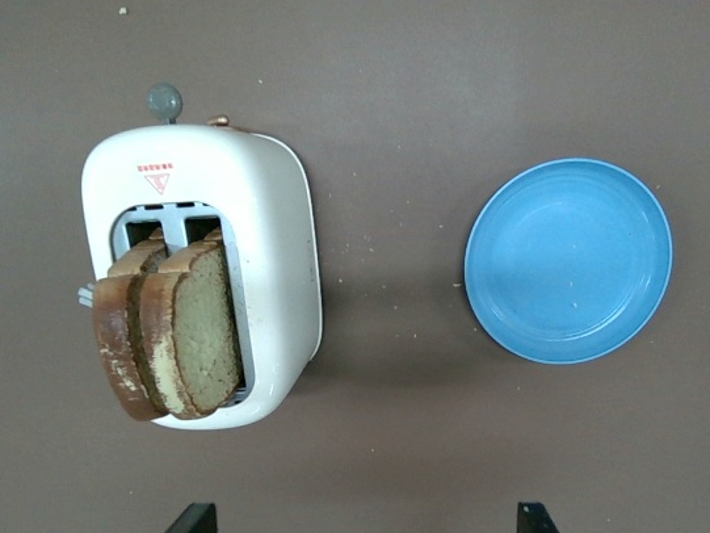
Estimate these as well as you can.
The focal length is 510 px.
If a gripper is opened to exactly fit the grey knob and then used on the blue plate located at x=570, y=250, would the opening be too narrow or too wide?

too narrow

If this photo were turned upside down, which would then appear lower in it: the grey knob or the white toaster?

the grey knob

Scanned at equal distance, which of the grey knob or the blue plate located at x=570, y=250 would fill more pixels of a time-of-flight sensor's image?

the blue plate

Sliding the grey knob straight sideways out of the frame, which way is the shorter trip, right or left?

left

